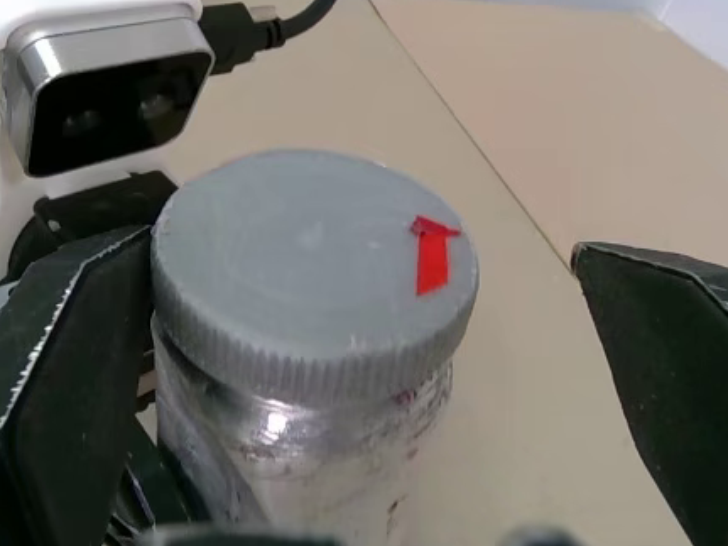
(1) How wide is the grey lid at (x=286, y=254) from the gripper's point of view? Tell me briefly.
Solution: Probably around 4.4 cm.
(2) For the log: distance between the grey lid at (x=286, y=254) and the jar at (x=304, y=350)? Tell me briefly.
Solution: Close to 1.7 cm.
